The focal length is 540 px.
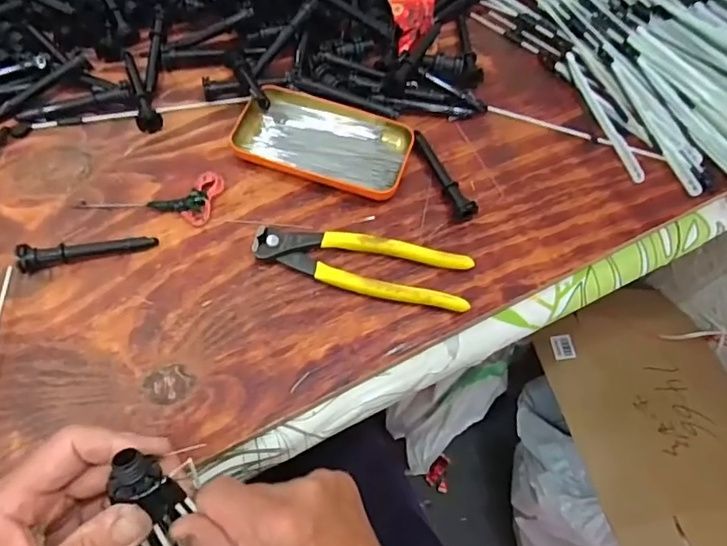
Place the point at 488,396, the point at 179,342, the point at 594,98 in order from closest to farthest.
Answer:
the point at 179,342 < the point at 594,98 < the point at 488,396

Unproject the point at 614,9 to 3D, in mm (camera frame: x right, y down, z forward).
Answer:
(256, -268, 546)

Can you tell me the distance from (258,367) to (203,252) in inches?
4.05

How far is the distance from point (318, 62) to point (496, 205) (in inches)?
8.17

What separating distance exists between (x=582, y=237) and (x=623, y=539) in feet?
1.60

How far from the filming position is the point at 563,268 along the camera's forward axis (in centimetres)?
43.0

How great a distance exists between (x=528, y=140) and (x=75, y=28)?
0.43 metres

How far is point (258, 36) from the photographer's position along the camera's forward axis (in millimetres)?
503

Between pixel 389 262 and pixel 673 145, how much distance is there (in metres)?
0.29

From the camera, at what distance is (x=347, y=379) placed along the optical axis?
38.0 cm

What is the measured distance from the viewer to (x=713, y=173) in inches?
19.02

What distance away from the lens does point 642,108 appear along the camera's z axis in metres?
0.49

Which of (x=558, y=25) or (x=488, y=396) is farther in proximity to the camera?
(x=488, y=396)

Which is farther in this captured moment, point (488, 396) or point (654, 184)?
point (488, 396)

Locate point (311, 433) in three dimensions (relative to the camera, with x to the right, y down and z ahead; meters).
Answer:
(-0.037, 0.113, 0.378)

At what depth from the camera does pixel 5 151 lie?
447mm

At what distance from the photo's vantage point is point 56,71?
1.537 ft

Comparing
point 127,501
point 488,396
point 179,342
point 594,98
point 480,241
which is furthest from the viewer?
point 488,396

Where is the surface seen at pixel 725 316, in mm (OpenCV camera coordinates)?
(634, 76, 938)

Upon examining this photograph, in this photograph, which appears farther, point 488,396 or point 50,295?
point 488,396

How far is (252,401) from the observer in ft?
1.20

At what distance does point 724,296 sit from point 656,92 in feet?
1.93

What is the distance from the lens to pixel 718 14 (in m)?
0.56
